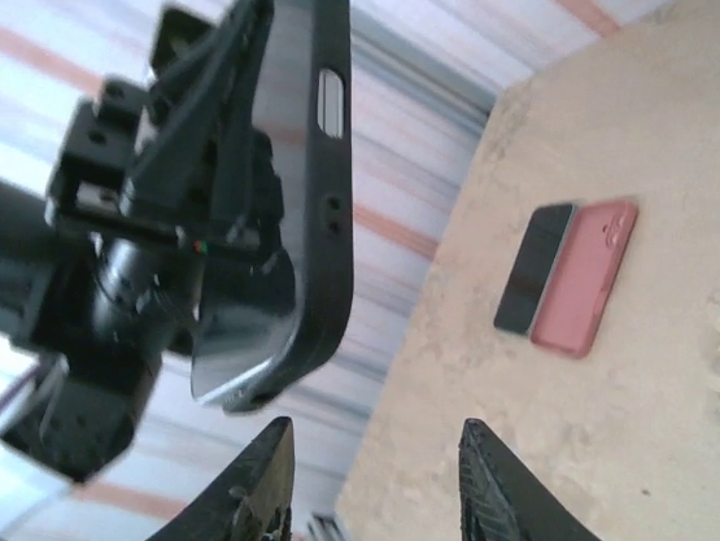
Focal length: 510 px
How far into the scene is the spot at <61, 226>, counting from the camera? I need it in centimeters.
19.5 cm

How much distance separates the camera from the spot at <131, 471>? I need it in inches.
29.2 in

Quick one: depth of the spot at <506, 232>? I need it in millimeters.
635 mm

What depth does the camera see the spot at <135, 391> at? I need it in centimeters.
27.6 cm

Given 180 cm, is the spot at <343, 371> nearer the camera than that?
Yes

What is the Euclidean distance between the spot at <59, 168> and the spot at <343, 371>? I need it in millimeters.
676 mm

